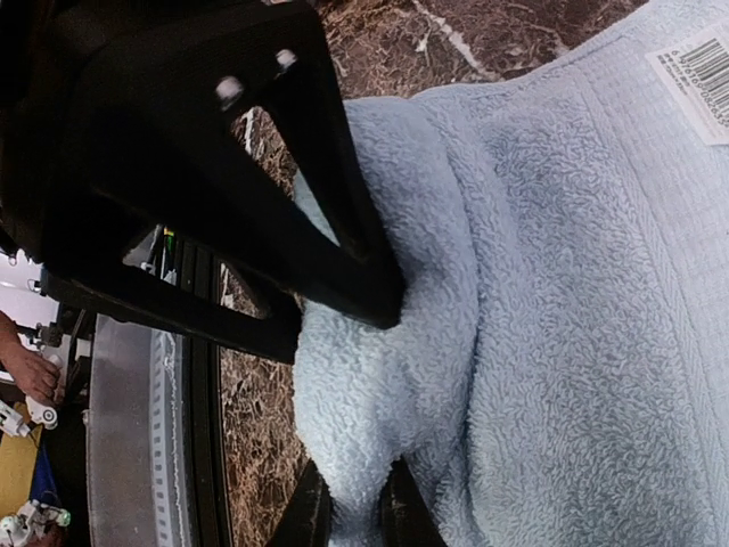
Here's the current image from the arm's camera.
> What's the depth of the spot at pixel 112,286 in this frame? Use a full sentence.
The spot at pixel 112,286 has a depth from the camera of 3.1 inches.
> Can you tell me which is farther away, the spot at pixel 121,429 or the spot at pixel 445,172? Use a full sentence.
Comparing the spot at pixel 445,172 and the spot at pixel 121,429, the more distant object is the spot at pixel 121,429.
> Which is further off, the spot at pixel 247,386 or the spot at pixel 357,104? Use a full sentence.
Of the spot at pixel 247,386 and the spot at pixel 357,104, the one farther from the camera is the spot at pixel 247,386.
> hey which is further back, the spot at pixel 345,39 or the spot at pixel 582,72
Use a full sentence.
In this photo, of the spot at pixel 345,39 and the spot at pixel 582,72, the more distant one is the spot at pixel 345,39.
